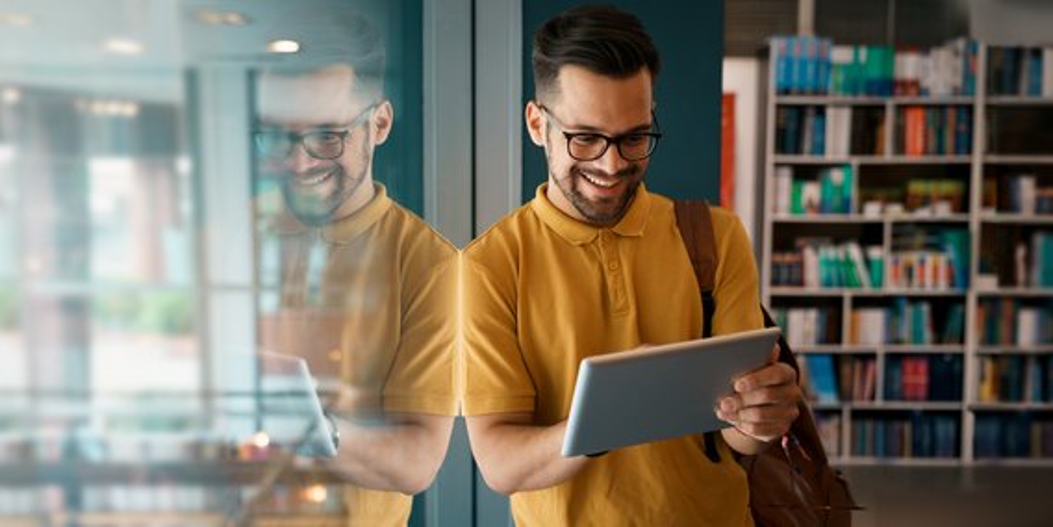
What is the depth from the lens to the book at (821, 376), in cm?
534.4
